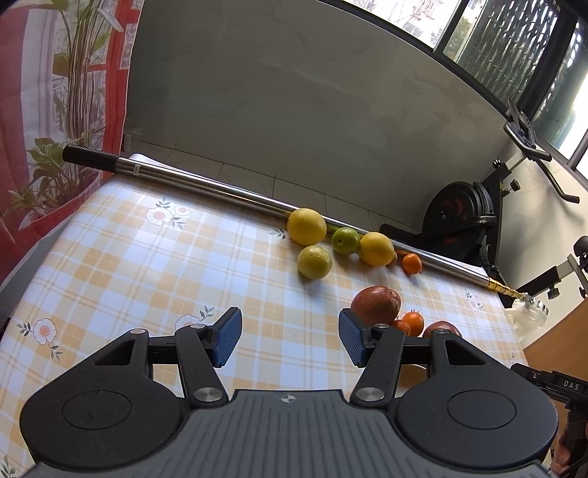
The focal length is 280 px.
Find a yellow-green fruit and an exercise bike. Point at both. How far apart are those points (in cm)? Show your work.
Yellow-green fruit: at (307, 226), depth ≈ 40.5 cm
Exercise bike: at (462, 221), depth ≈ 117.7 cm
Offset across the image ≈ 84.7 cm
Depth offset = 117.7 − 40.5 = 77.2 cm
Distance = √(offset across the image² + depth offset²) = √(84.7² + 77.2²) = 114.6 cm
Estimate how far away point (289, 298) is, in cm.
35.4
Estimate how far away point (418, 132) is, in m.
1.273
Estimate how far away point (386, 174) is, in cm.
146.2
